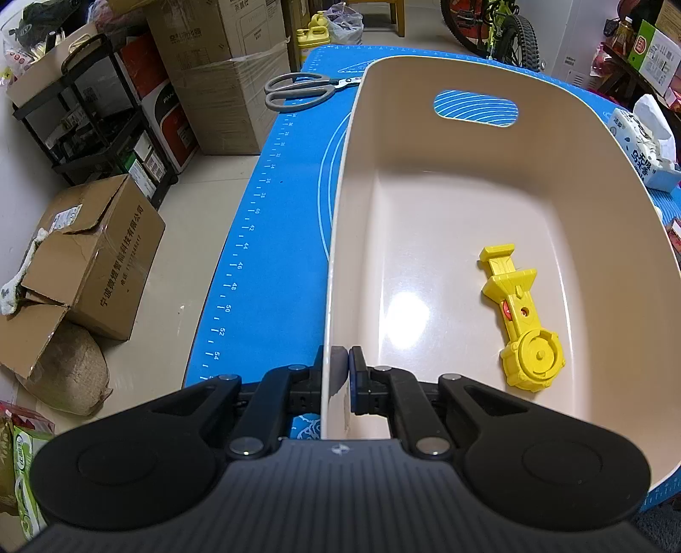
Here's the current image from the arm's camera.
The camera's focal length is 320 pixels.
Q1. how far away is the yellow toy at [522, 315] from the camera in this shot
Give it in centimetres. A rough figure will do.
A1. 21 centimetres

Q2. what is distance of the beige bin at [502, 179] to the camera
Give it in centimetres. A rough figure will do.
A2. 28 centimetres

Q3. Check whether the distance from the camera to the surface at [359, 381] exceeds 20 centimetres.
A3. No

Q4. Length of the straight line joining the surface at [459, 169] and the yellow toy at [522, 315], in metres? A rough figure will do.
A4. 0.16 metres

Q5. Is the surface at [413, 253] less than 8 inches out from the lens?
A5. No

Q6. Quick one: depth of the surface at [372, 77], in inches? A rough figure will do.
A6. 8 inches

